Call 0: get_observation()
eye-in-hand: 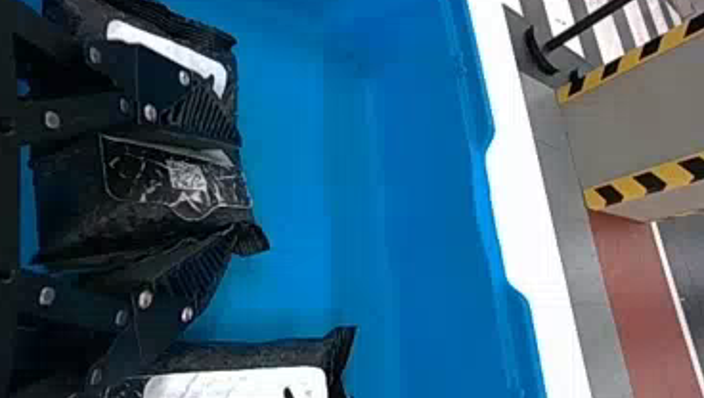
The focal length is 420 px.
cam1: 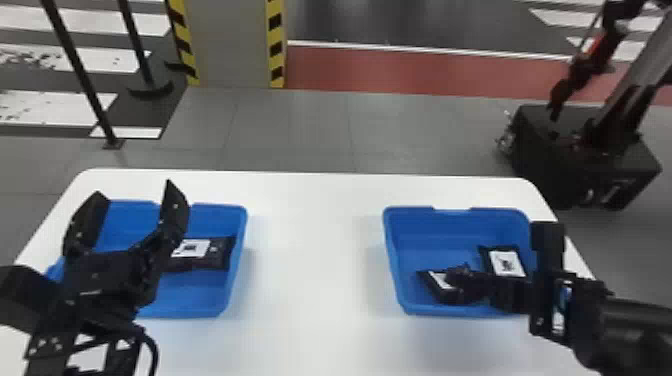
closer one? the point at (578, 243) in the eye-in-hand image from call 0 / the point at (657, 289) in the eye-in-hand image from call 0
the point at (578, 243) in the eye-in-hand image from call 0

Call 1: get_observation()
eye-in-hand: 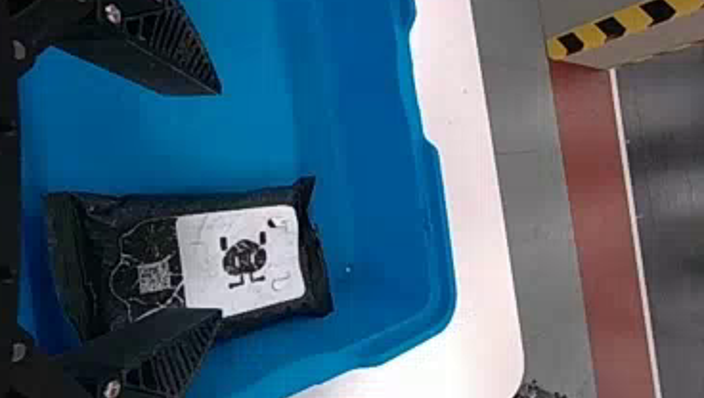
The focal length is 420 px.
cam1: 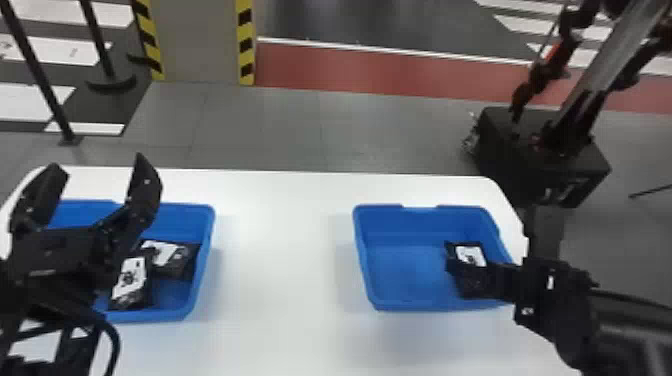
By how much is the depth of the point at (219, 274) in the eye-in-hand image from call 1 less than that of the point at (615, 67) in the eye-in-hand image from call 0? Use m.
1.89 m

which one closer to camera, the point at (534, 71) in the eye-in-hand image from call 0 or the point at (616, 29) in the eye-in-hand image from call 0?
the point at (534, 71) in the eye-in-hand image from call 0

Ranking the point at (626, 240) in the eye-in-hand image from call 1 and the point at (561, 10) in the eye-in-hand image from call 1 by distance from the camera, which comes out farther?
the point at (626, 240) in the eye-in-hand image from call 1

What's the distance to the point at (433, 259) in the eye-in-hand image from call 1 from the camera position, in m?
0.27 m

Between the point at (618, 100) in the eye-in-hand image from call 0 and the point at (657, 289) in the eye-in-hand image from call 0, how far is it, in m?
1.00 m

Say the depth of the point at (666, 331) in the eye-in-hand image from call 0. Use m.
2.01 m

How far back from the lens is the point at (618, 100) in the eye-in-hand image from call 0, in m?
2.07 m

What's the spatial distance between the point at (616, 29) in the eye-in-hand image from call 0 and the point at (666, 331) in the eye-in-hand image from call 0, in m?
2.18 m

